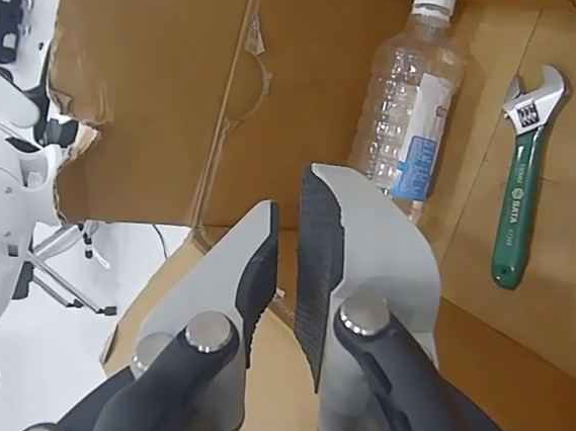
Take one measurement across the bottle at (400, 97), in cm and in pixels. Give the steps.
True size: about 6.6 cm
Edge pixels: (368, 89), (447, 111)
Size in pixels = sqrt((447 - 368)^2 + (111 - 89)^2) = 82 px
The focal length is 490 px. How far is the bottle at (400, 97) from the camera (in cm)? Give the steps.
Distance from the camera = focal length * true size / size in pixels = 490 * 6.6 / 82 = 39.4 cm
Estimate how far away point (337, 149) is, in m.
0.429
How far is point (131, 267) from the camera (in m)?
2.303
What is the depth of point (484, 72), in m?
0.367
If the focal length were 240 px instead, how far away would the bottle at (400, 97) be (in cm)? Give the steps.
Distance from the camera = focal length * true size / size in pixels = 240 * 6.6 / 82 = 19.3 cm
